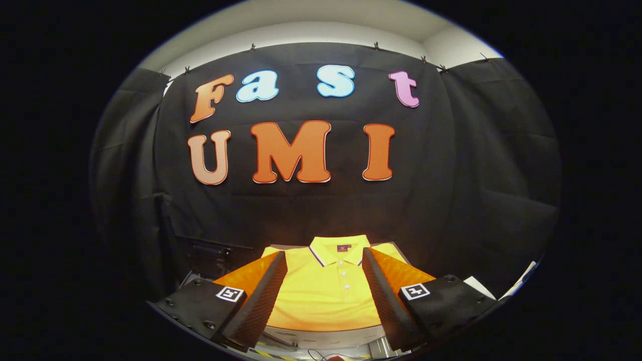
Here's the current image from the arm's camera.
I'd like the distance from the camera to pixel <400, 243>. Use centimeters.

Roughly 84.2 cm.

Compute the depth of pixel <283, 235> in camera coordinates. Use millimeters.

It's about 795 mm away.

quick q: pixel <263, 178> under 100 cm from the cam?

Yes.

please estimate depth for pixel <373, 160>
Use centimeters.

It's 73.7 cm away.

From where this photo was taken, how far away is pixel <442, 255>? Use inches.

The depth is 33.0 in.

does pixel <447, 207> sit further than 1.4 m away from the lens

No.

